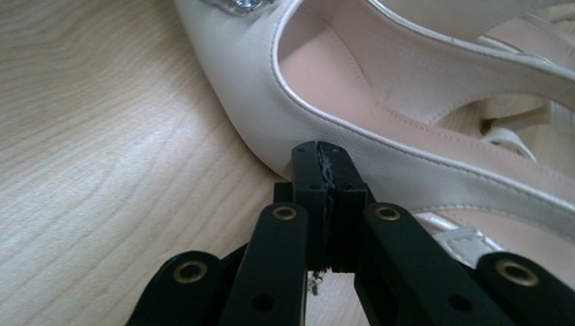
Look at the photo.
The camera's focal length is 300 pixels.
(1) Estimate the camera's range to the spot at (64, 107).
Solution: Roughly 0.102 m from the viewpoint.
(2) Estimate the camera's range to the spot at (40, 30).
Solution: Roughly 0.105 m from the viewpoint.
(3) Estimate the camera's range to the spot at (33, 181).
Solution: Roughly 0.094 m from the viewpoint.
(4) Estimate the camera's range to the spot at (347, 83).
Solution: Roughly 0.134 m from the viewpoint.
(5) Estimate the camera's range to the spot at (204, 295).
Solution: Roughly 0.053 m from the viewpoint.
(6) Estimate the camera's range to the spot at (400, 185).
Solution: Roughly 0.090 m from the viewpoint.
